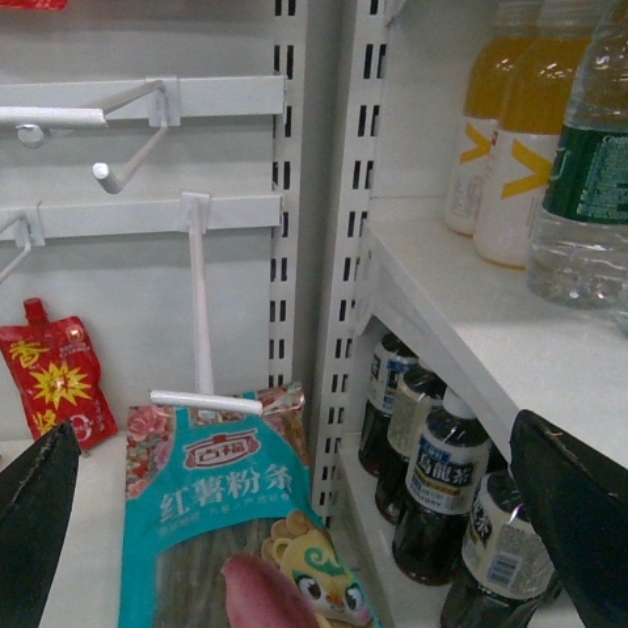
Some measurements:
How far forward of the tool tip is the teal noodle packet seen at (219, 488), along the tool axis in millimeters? ~260 mm
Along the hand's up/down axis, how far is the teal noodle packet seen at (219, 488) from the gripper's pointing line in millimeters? Down 295 mm
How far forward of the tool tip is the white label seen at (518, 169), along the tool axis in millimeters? ~307 mm
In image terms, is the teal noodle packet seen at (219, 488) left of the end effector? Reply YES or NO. YES
